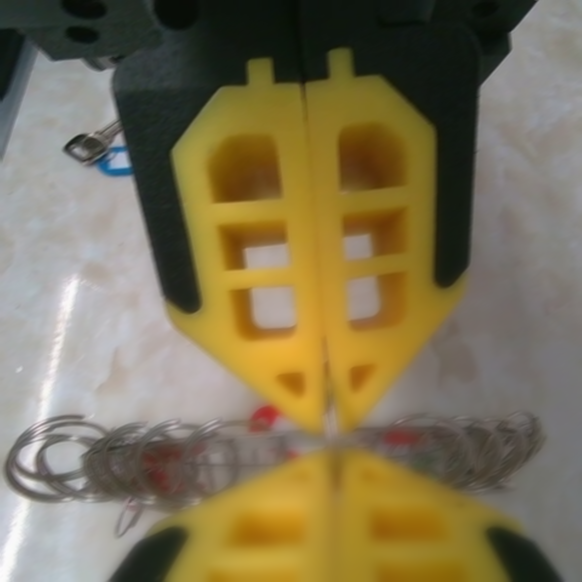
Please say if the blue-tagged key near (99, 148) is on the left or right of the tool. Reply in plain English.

Relative to my fingers, the blue-tagged key near (99, 148) is on my left.

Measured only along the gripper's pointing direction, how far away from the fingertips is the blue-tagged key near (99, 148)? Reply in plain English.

The gripper's remaining advance to be level with the blue-tagged key near (99, 148) is 24.4 centimetres.

